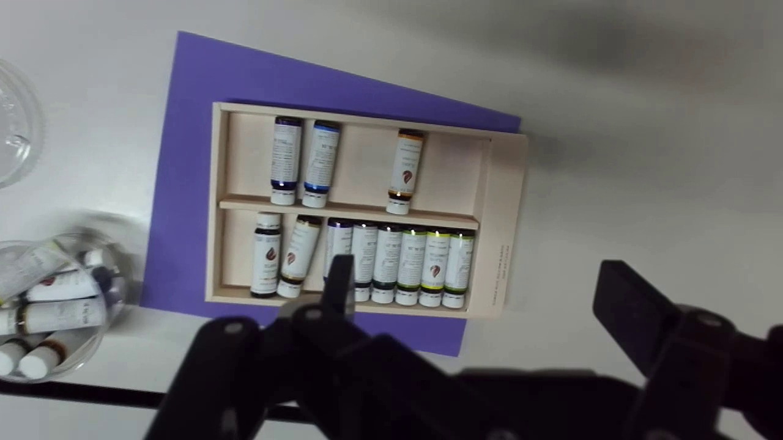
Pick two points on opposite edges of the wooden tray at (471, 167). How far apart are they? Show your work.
Real size ≈ 28.6 cm
Opposite edges: (209, 201), (516, 222)
Size in the image = sqrt((516 - 209)^2 + (222 - 201)^2) = 308 px
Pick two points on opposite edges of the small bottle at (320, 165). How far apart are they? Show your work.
Real size ≈ 8.0 cm
Opposite edges: (313, 207), (328, 121)
Size in the image = sqrt((328 - 313)^2 + (207 - 121)^2) = 87 px
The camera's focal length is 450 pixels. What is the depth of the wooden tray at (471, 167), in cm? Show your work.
Distance = focal length * real size / size in the image = 450 * 28.6 / 308 = 41.8 cm
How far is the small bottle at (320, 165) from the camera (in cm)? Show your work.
Distance = focal length * real size / size in the image = 450 * 8.0 / 87 = 41.4 cm
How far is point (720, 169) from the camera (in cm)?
48.9
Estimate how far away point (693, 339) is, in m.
0.10
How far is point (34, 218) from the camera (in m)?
0.41
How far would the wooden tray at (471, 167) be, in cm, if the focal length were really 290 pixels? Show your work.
Distance = focal length * real size / size in the image = 290 * 28.6 / 308 = 26.9 cm
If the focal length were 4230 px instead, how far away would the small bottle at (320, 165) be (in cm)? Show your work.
Distance = focal length * real size / size in the image = 4230 * 8.0 / 87 = 389.0 cm
